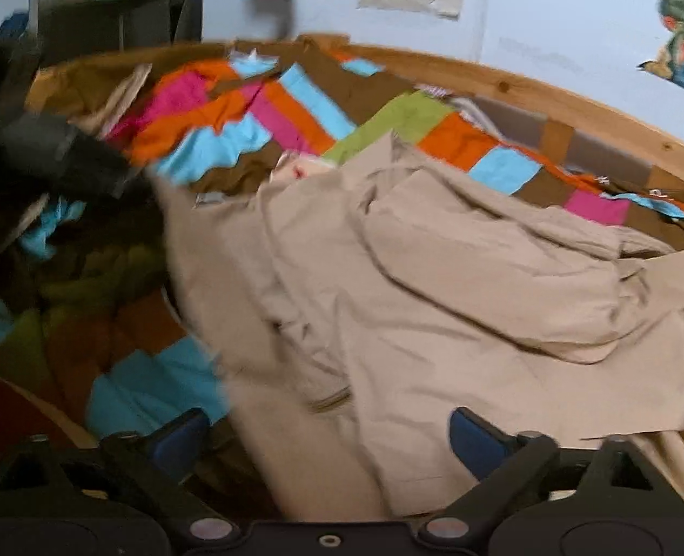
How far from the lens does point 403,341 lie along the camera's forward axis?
308mm

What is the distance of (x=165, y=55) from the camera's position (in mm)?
588

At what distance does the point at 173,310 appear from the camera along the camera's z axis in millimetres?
314

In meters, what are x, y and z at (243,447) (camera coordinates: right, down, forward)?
(-0.056, 0.095, 0.209)

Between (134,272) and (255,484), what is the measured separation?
0.789ft

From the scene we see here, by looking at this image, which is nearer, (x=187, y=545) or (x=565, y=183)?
(x=187, y=545)

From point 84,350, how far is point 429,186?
37.3 cm

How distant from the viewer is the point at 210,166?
0.489 metres

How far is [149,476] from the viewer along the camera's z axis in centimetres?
6.4

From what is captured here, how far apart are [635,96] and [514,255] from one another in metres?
0.470

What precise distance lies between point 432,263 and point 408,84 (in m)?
0.422

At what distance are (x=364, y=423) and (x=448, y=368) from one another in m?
0.095

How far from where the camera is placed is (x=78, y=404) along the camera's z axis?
20.3 centimetres

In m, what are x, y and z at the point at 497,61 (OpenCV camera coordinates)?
(0.295, -0.416, 0.645)

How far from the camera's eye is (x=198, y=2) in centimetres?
115.9

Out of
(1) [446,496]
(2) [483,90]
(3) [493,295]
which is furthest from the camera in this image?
(2) [483,90]

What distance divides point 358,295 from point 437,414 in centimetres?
14.1

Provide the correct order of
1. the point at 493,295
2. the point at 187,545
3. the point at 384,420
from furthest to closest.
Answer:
the point at 493,295 → the point at 384,420 → the point at 187,545

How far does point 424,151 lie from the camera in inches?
23.42

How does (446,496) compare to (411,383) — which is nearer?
(446,496)

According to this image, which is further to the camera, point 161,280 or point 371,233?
point 371,233

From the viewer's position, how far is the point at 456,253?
353 mm

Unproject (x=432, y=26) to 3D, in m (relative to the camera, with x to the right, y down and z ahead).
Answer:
(0.187, -0.520, 0.698)
